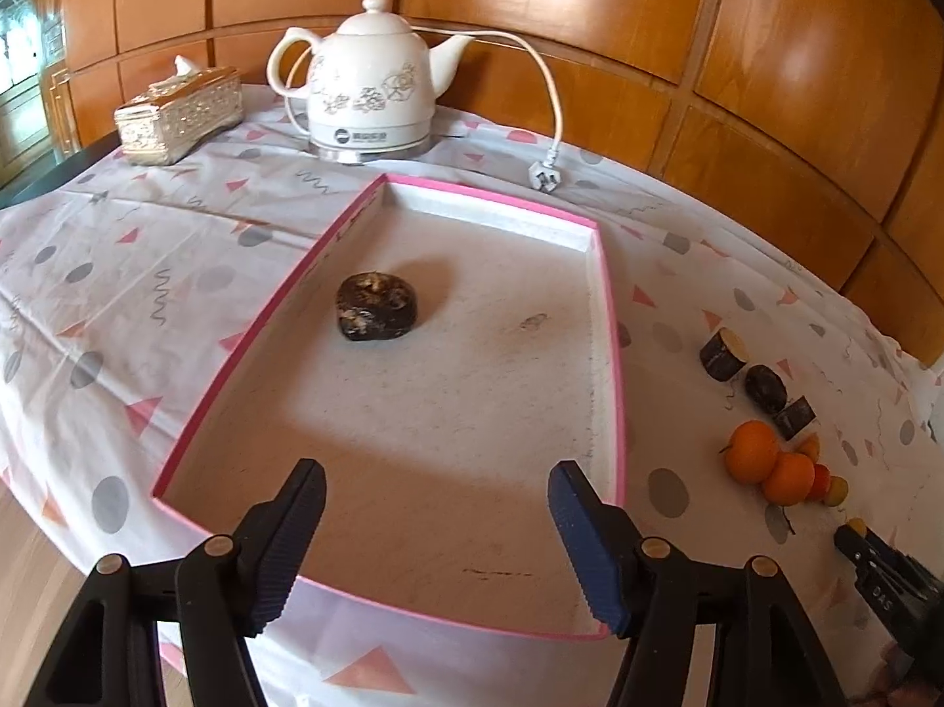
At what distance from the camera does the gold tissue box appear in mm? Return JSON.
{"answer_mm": 366}
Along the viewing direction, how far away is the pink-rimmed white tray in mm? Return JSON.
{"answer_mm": 234}
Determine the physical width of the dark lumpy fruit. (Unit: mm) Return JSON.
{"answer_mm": 45}
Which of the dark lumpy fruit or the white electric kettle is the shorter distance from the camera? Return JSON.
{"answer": "dark lumpy fruit"}
